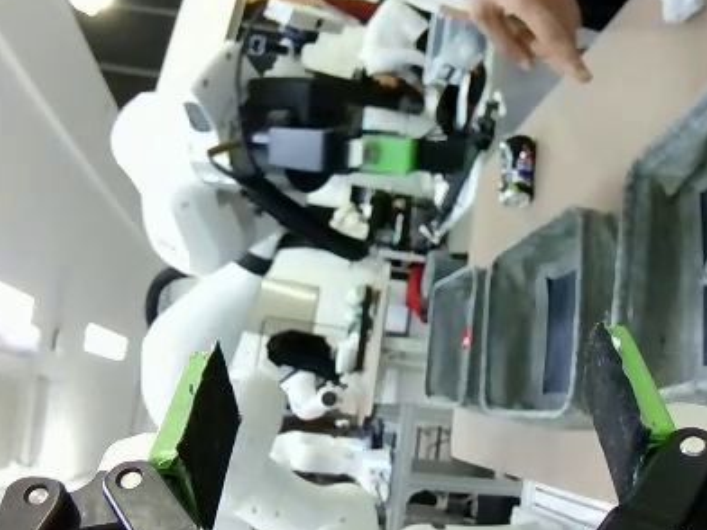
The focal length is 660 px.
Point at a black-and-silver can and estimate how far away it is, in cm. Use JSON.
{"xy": [518, 150], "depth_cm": 106.0}
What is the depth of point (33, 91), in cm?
285.5
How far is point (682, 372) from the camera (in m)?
0.52
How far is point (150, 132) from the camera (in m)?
0.54
